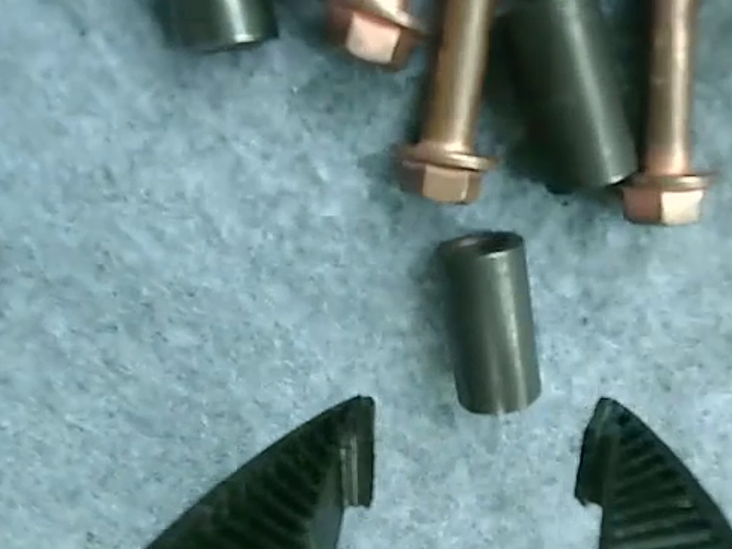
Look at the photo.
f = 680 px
(1) Estimate how far from the lens the spot at column 59, row 322 is.
A: 0.310 m
B: 0.153 m
Solution: B
(2) Find the depth of the spot at column 679, row 323.
A: 0.214 m
B: 0.482 m
C: 0.321 m
D: 0.143 m
Solution: D
(3) Looking at this photo, what's the depth of the spot at column 610, row 71?
A: 0.232 m
B: 0.117 m
Solution: B
(4) I wonder if the spot at column 608, row 376 is further away from the camera than the spot at column 690, row 162.
A: Yes
B: No
Solution: A
(5) Please report the distance between the lens and the spot at column 79, row 98.
A: 0.139 m
B: 0.069 m
Solution: A
